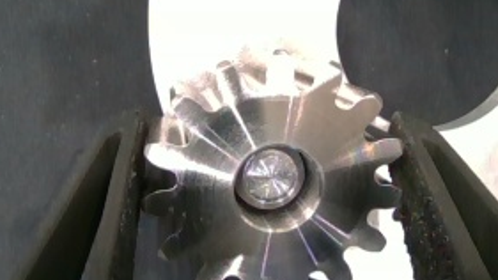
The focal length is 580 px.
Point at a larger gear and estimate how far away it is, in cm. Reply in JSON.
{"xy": [268, 181], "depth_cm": 10.8}
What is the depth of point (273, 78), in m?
0.105
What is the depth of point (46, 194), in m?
0.135
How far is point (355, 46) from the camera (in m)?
0.136
